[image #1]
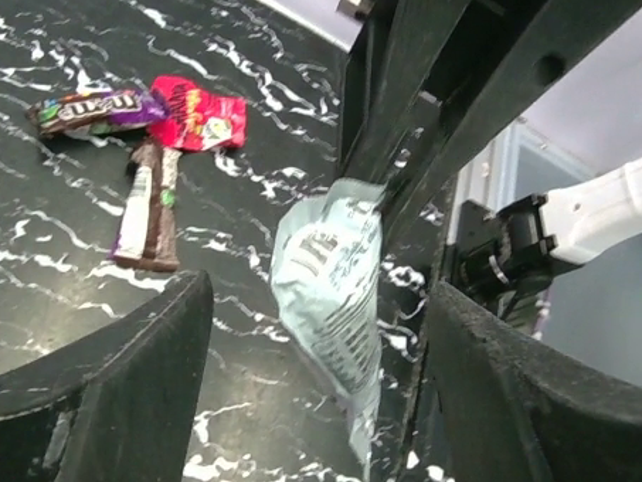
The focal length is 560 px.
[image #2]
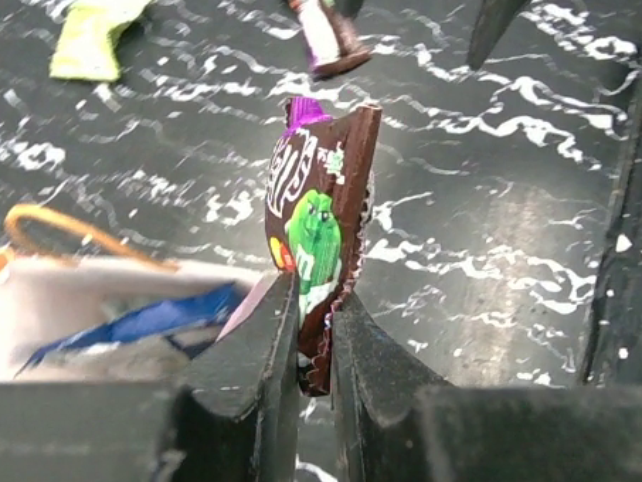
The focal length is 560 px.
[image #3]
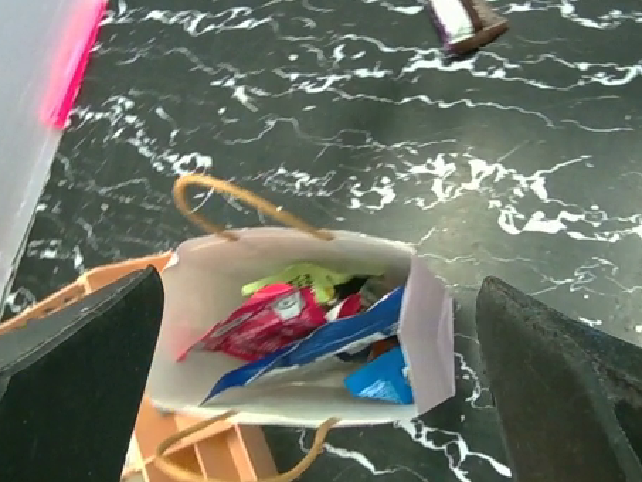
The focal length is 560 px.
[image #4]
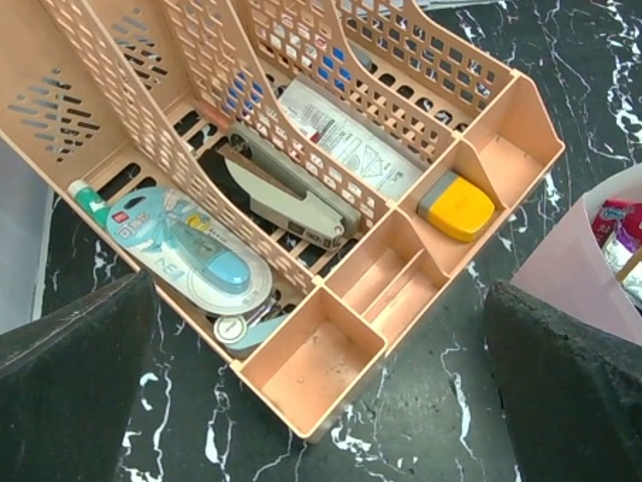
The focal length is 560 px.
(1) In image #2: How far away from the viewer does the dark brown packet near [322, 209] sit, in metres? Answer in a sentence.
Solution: The dark brown packet near [322, 209] appears at a camera distance of 0.123 metres.
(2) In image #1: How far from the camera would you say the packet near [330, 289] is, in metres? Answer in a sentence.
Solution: The distance between the lens and the packet near [330, 289] is 0.144 metres.
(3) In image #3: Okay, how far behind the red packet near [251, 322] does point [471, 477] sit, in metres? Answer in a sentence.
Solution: Seen from the camera, point [471, 477] lies further off than the red packet near [251, 322] by about 0.100 metres.
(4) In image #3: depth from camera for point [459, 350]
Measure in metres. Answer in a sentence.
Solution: Seen from the camera, point [459, 350] lies at a depth of 0.457 metres.
